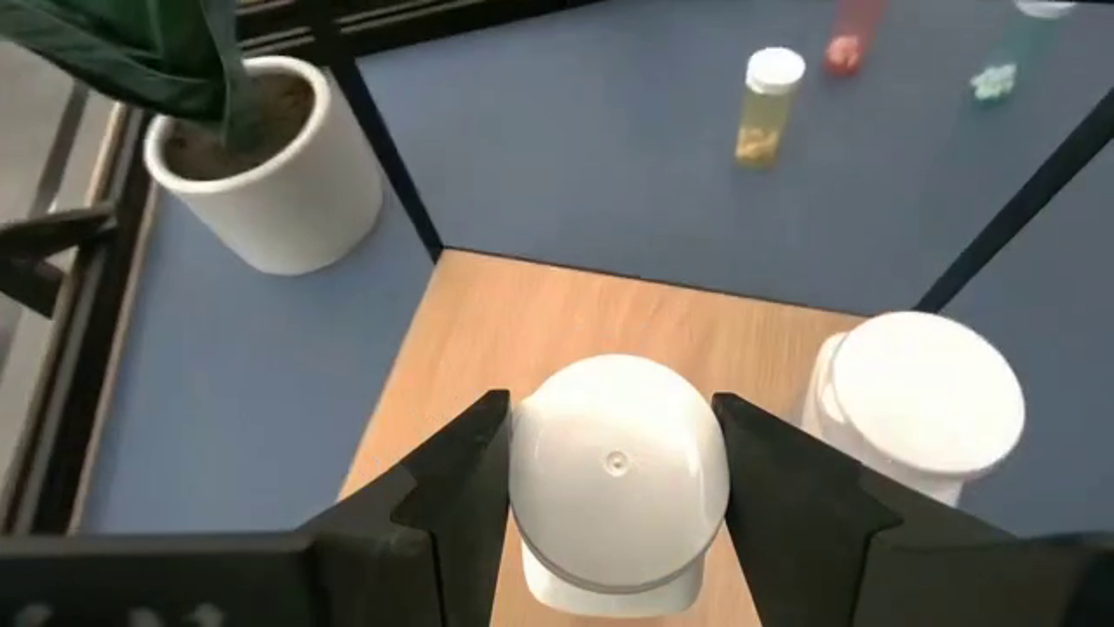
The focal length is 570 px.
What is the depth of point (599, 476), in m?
0.093
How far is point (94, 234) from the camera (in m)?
0.337
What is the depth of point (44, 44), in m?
0.207
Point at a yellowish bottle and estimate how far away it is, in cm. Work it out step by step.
Pixel: (775, 67)
Edge pixels: (743, 165), (782, 47)
Apparent size = √((782 − 743)² + (165 − 47)²) = 124 px
True size ≈ 6.5 cm
Distance from the camera = focal length × true size / apparent size = 570 × 6.5 / 124 = 29.9 cm
